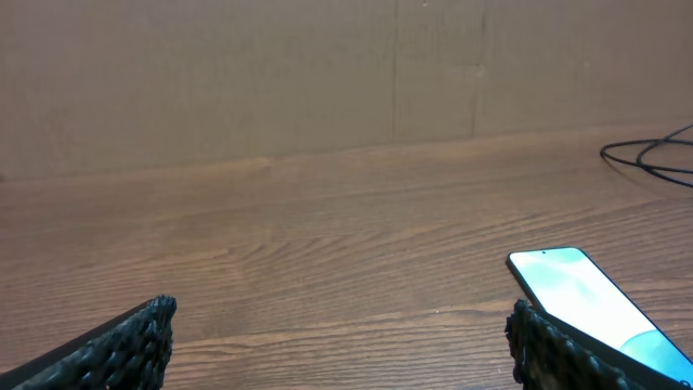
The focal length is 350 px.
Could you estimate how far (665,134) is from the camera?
60.8 cm

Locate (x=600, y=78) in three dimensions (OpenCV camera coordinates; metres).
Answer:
(0.453, -0.210, 0.623)

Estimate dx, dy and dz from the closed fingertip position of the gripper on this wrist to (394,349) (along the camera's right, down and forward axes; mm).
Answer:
(38, 86, 177)

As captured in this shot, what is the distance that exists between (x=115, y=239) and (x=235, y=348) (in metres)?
0.243

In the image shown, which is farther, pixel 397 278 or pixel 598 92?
pixel 598 92

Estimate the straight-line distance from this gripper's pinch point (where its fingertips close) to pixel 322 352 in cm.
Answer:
20.0

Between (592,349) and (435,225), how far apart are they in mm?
345

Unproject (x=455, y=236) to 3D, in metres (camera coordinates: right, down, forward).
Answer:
(0.119, 0.045, 0.390)

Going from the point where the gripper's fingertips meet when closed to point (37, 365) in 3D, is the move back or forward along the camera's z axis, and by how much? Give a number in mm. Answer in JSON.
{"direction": "back", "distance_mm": 36}

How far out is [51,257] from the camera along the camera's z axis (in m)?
0.395

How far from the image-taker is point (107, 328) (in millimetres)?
73

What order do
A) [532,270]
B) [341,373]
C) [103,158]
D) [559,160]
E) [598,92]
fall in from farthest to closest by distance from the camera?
[598,92], [103,158], [559,160], [532,270], [341,373]

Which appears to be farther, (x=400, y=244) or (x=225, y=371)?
(x=400, y=244)

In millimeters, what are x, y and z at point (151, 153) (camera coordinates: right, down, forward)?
(-329, -71, 586)

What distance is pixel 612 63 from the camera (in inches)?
24.12

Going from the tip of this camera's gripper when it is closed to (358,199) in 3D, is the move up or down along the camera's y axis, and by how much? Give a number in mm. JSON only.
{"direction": "up", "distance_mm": 28}

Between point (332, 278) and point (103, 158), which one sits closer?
point (332, 278)

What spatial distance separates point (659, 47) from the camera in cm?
60.9

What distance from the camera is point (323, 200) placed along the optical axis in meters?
0.470

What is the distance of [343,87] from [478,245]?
0.338m

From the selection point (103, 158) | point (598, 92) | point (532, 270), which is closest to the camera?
point (532, 270)

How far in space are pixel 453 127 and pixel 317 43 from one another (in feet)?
0.907

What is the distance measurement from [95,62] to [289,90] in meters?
0.285

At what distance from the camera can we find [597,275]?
1.037 feet

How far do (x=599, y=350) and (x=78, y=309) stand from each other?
402 millimetres

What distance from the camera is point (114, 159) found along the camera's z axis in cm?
58.4

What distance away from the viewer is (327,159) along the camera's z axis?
585mm
